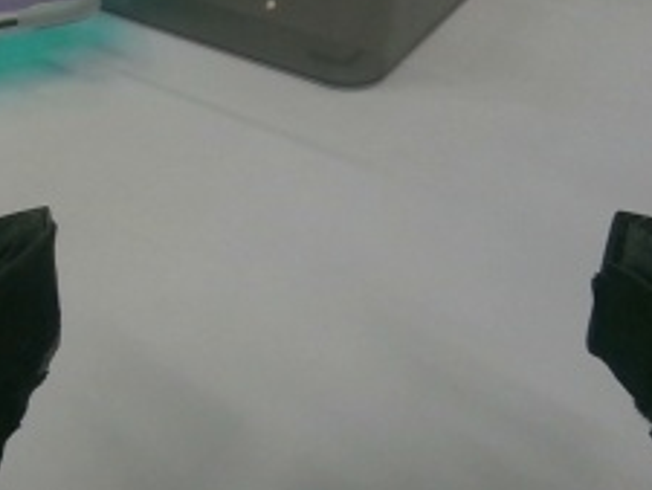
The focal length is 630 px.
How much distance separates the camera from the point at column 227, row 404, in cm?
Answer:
17.1 cm
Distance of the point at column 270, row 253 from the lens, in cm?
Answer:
21.1 cm
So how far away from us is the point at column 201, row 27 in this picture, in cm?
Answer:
29.8 cm
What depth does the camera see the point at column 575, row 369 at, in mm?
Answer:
187 mm
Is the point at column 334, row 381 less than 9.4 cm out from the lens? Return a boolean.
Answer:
False
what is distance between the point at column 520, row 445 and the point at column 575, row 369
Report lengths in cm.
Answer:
3.1 cm
